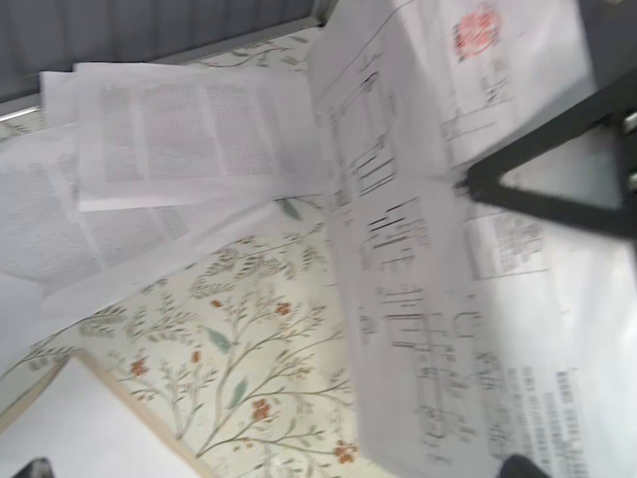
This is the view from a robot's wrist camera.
Question: The spot at pixel (145, 181): more than 90 cm from the lens or not?
a: No b: Yes
Answer: a

Question: So how far away from us is the spot at pixel (20, 63) in this picture?
a: 87 cm b: 47 cm
Answer: b

Question: How much larger is the depth of the spot at pixel (354, 103) than that of the spot at pixel (531, 422)?
a: 4 cm b: 8 cm
Answer: b

Question: Please determine whether the spot at pixel (95, 178) is closer to the camera than the spot at pixel (636, 307).
a: Yes b: No
Answer: b

Question: Please tell me the depth of the spot at pixel (240, 420) as seen from the camera.
a: 55 cm b: 36 cm
Answer: b

Question: How distant is the spot at pixel (354, 103) from the spot at pixel (636, 307)?
a: 9 cm b: 3 cm c: 18 cm d: 5 cm
Answer: c

